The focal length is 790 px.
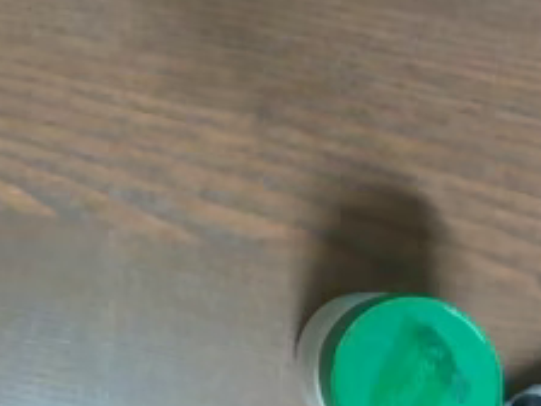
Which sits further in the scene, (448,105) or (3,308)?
(448,105)

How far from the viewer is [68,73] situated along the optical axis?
0.40 m

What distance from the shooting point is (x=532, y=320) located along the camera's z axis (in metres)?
0.42

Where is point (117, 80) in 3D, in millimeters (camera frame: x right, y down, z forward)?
(-80, -64, 402)

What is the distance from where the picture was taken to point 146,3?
408 mm

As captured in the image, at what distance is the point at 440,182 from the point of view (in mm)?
418

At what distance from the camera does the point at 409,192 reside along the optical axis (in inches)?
16.35

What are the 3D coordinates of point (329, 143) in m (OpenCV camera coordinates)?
(0.028, -0.031, 0.413)

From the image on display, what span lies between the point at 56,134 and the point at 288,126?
0.392ft

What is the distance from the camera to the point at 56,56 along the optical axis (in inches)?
15.69

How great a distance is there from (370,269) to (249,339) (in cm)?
6.9

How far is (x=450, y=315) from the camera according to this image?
0.33 metres

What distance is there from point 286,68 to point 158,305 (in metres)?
0.14

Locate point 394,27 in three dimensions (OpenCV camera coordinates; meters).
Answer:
(0.062, -0.091, 0.424)

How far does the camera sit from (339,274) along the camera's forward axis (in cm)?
40.6

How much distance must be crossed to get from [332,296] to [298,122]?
8.9 cm

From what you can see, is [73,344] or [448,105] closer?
[73,344]

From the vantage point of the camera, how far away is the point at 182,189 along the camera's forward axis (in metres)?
0.40

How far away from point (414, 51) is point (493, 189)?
80 millimetres

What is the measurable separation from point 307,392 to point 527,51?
207 mm
